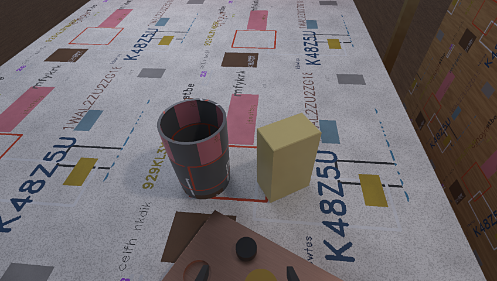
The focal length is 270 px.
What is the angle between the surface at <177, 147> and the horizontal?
89°
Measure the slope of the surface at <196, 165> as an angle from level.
88°
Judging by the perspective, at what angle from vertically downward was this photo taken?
44°
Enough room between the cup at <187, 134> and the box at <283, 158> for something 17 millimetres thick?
yes
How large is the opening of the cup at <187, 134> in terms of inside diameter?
62 millimetres
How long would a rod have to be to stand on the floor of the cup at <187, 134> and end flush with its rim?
93 millimetres
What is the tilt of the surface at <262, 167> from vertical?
0°
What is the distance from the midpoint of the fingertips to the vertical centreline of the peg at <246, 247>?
51 millimetres
